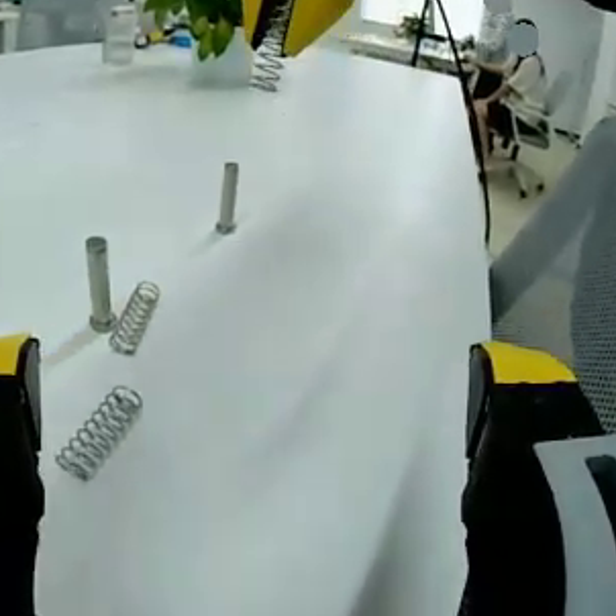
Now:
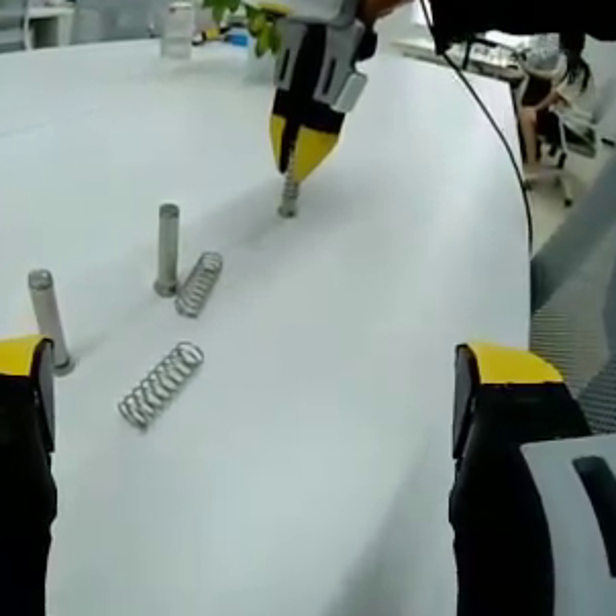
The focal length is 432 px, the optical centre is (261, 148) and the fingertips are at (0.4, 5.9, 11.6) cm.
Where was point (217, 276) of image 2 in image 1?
[153, 308]
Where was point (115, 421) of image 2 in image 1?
[55, 472]
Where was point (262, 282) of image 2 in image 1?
[202, 311]
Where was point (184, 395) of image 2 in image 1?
[124, 442]
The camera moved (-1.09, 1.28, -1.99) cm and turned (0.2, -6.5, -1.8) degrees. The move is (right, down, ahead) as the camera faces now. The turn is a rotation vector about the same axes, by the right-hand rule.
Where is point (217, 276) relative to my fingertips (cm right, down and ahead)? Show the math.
In image 1: (153, 308)
Lens distortion: too large to triangulate
Depth ≈ 27.5 cm
Right of the camera ≈ -2.9 cm
Down from the camera ≈ 8.4 cm
From the fingertips = (right, down, depth) − fingertips = (-2.9, 8.4, 27.5) − (0.4, 5.9, 11.6) = (-3.3, 2.5, 15.9) cm
Between the fingers? no
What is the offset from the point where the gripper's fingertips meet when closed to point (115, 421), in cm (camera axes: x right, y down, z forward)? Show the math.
In image 1: (55, 472)
Lens distortion: too large to triangulate
Depth ≈ 15.9 cm
Right of the camera ≈ -6.6 cm
Down from the camera ≈ 12.3 cm
From the fingertips = (right, down, depth) − fingertips = (-6.6, 12.3, 15.9) − (0.4, 5.9, 11.6) = (-7.0, 6.4, 4.3) cm
Between the fingers? no
